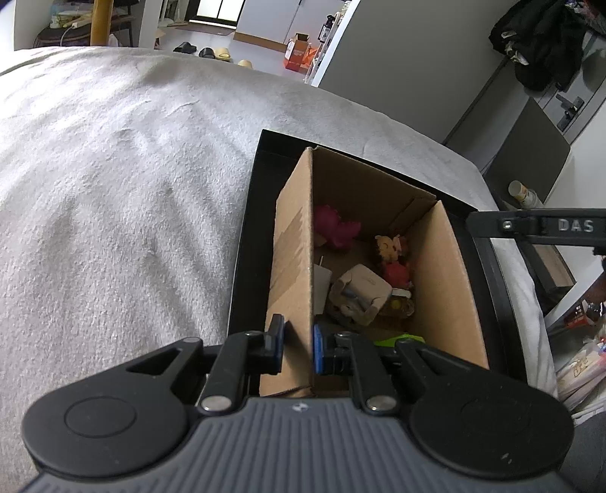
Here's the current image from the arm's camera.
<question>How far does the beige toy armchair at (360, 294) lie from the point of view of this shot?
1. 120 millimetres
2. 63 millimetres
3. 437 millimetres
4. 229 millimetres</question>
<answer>4</answer>
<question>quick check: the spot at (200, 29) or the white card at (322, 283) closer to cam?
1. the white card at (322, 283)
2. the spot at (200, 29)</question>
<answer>1</answer>
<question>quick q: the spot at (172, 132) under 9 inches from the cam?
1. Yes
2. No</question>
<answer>2</answer>
